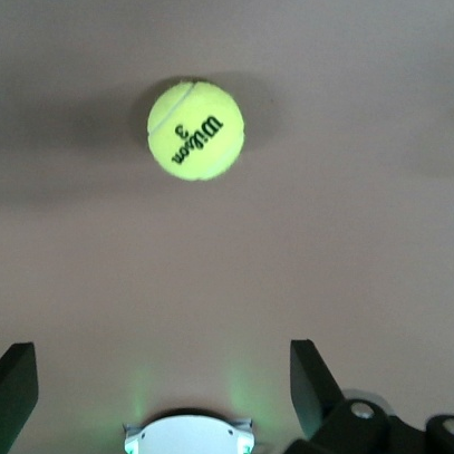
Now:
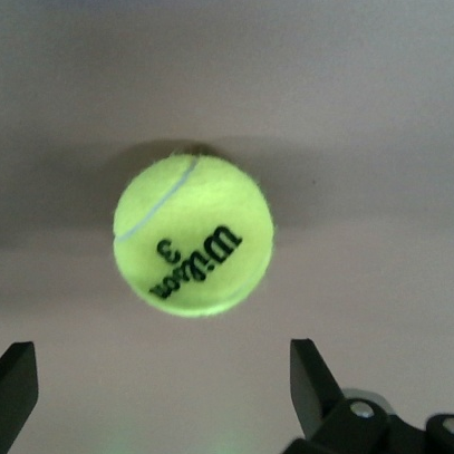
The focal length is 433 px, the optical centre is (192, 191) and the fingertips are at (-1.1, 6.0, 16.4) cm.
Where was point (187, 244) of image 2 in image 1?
[192, 126]
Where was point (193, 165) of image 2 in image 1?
[193, 85]
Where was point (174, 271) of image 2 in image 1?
[185, 143]
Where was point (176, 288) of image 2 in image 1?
[187, 154]
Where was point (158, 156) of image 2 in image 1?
[173, 84]
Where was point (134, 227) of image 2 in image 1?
[161, 122]
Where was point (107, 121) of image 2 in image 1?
[140, 64]
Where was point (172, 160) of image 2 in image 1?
[181, 84]
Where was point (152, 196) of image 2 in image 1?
[170, 103]
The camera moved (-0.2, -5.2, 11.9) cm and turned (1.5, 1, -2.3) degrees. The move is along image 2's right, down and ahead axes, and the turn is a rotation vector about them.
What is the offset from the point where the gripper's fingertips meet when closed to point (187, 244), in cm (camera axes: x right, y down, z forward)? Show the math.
Same point in image 1: (192, 126)
Lens distortion: small
Corrected for the turn = (192, 126) rotated by (-1.5, -1, 2.3) degrees = (187, 137)
Parallax in y = 137 − 244 = -107 px
Pixels from centre = 137 − 191 = -54 px
Depth = (focal length × move down − pixels from centre × move ahead) ÷ parallax = (433 × (-5.2) − (-54) × 11.9) ÷ (-107) = (-2251.6 − (-642.6)) ÷ (-107) = -1609 ÷ (-107) = 15.0 cm
Right of the camera = (x − centre x) × depth ÷ focal length = (187 − 192) × 15.0 ÷ 433 = -0.2 cm
Down from the camera = (y − centre y) × depth ÷ focal length = (244 − 191) × 15.0 ÷ 433 = 1.8 cm
Offset = (right, down, depth) − fingertips = (-0.2, 1.8, 15.0) − (-1.1, 6.0, 16.4) = (0.9, -4.2, -1.4) cm
Between the fingers? no
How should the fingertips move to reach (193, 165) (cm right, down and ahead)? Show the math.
Same point in image 1: (193, 85)
Lens distortion: small
Corrected for the turn = (193, 85) rotated by (-1.5, -1, 2.3) degrees = (189, 97)
Parallax in y = 97 − 165 = -68 px
Pixels from centre = 97 − 191 = -94 px
Depth = (focal length × move down − pixels from centre × move ahead) ÷ parallax = (433 × (-5.2) − (-94) × 11.9) ÷ (-68) = (-2251.6 − (-1118.6)) ÷ (-68) = -1133 ÷ (-68) = 16.7 cm
Right of the camera = (x − centre x) × depth ÷ focal length = (193 − 192) × 16.7 ÷ 433 = 0.0 cm
Down from the camera = (y − centre y) × depth ÷ focal length = (165 − 191) × 16.7 ÷ 433 = -1.0 cm
Offset = (right, down, depth) − fingertips = (0.0, -1.0, 16.7) − (-1.1, 6.0, 16.4) = (1.1, -7.0, 0.3) cm
Between the fingers? no
